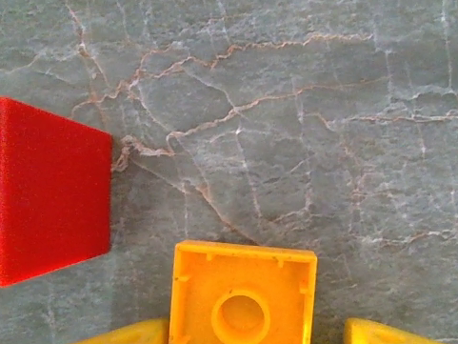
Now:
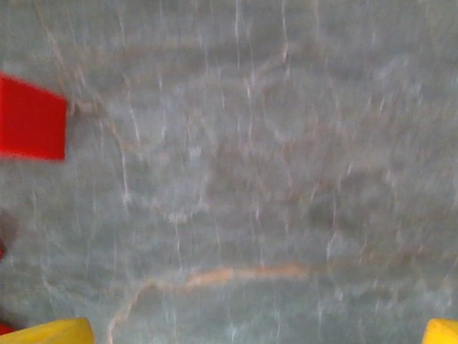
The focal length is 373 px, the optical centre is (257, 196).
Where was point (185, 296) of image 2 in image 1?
out of view
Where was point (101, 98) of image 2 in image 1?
[183, 140]
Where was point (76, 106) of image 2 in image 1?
[131, 148]
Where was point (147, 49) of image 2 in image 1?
[271, 48]
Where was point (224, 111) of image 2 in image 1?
[425, 168]
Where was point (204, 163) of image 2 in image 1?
[389, 261]
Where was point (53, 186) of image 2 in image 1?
[89, 299]
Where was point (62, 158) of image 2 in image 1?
[106, 253]
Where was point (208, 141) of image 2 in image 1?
[395, 221]
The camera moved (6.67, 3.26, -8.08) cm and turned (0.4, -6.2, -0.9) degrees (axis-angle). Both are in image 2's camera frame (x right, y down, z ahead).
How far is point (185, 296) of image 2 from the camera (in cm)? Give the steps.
Match in image 1: out of view, so can't triangulate
Depth ≈ 17.0 cm
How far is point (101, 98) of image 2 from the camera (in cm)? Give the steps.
Match in image 1: (183, 140)
Lens distortion: small
Without the rotation = (183, 140) rotated by (-0.4, 6.2, 0.9) degrees = (225, 143)
Shift in x = 225 - 101 = 124 px
Pixels from centre = 225 - 257 = -32 px
Depth = (focal length * move right - pixels from centre * move ahead) / shift = (373 * 6.67 - (-32) * (-8.08)) / 124 = (2487.91 - 258.56) / 124 = 2229.35 / 124 = 18.0 cm
